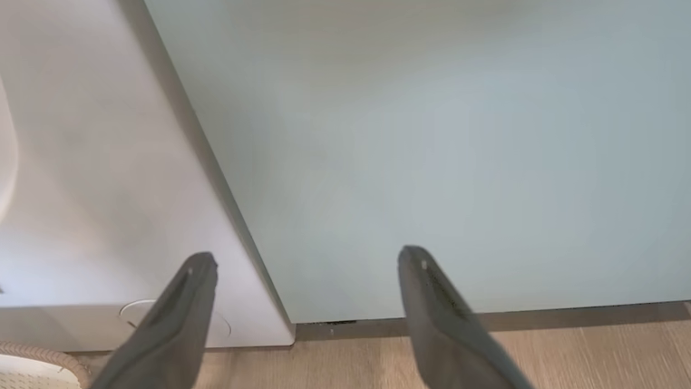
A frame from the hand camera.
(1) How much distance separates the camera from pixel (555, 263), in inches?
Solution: 14.0 in
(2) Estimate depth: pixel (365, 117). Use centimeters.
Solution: 24.7 cm
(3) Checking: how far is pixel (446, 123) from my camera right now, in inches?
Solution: 9.9 in
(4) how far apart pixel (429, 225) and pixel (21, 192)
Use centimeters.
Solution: 28.5 cm
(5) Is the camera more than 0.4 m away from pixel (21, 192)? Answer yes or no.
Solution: No
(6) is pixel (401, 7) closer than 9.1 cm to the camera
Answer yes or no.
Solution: No
